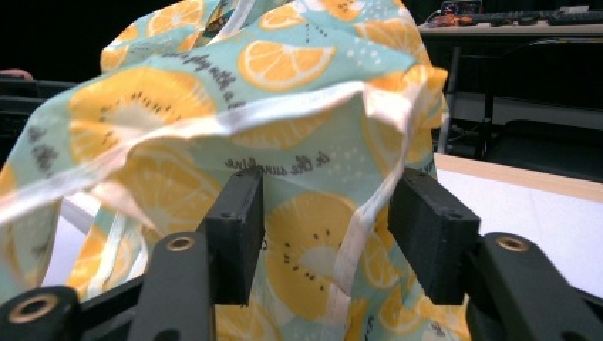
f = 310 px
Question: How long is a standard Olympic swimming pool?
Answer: 50 metres

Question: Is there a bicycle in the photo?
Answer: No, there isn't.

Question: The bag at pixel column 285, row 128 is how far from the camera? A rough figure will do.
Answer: 95 mm

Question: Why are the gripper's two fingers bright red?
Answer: The gripper's fingers are black, not bright red.

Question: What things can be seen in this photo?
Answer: A fabric item with a fruit print, two gripper fingers, a pale tabletop, and a dark background with a cluttered desk.

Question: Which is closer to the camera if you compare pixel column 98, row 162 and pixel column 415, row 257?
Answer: pixel column 415, row 257

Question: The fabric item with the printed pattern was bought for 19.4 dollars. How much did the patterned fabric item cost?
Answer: 19.4 dollars

